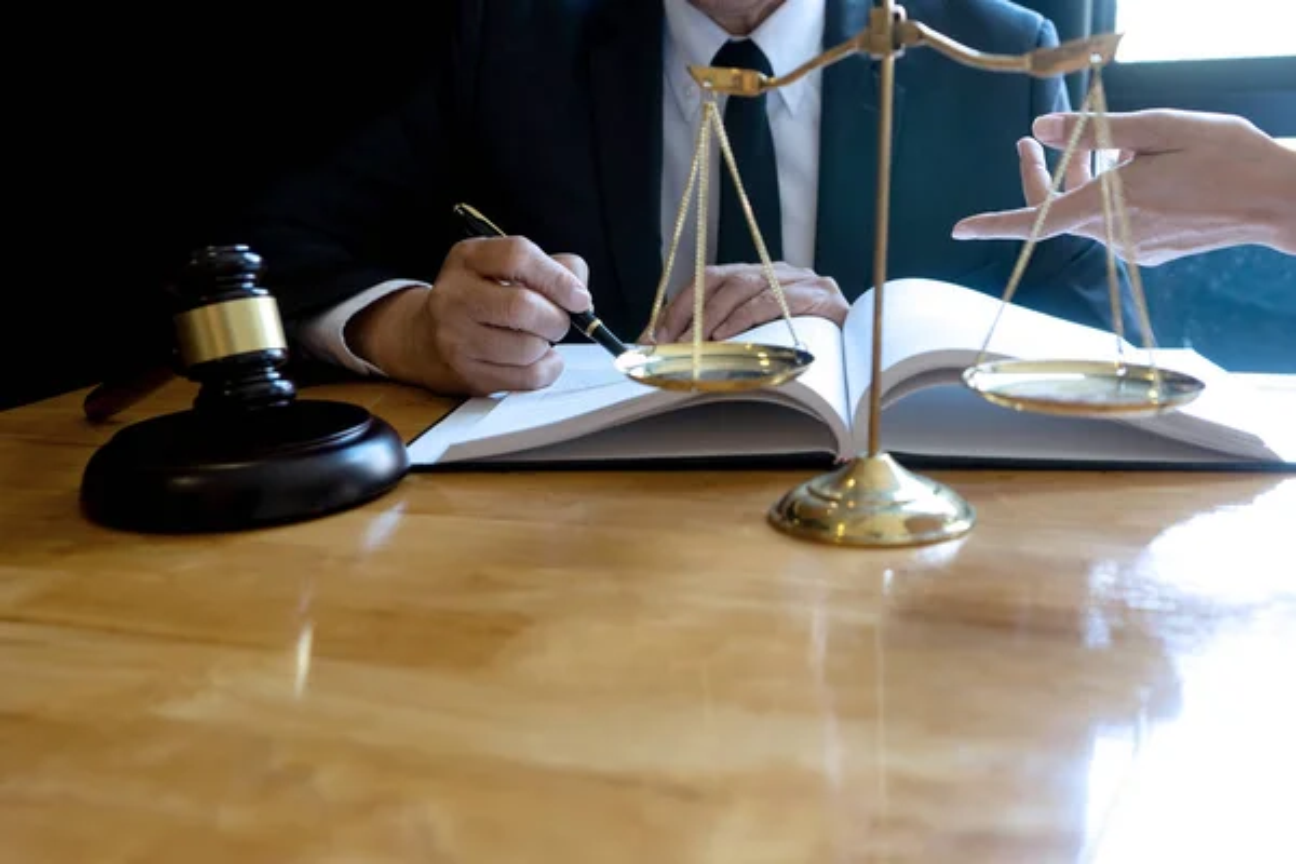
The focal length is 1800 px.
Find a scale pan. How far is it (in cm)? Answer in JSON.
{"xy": [1083, 387], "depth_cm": 66.0}
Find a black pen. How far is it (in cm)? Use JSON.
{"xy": [577, 316], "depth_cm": 88.6}
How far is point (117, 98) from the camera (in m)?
1.153
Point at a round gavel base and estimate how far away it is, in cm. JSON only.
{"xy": [243, 469], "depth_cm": 68.6}
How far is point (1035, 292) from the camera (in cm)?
112.8
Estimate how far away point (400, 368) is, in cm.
93.4
